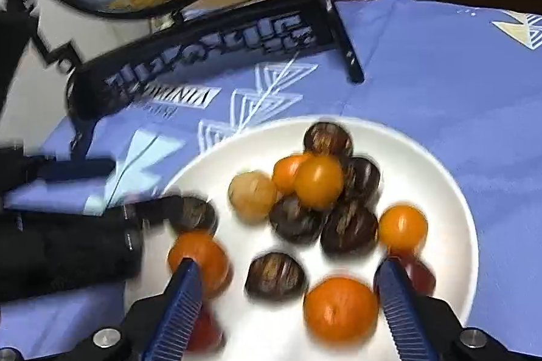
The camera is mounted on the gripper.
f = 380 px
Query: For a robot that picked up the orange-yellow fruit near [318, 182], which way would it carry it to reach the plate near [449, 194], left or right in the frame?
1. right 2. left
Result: 1.
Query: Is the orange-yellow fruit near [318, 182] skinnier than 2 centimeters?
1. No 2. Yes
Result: 1.
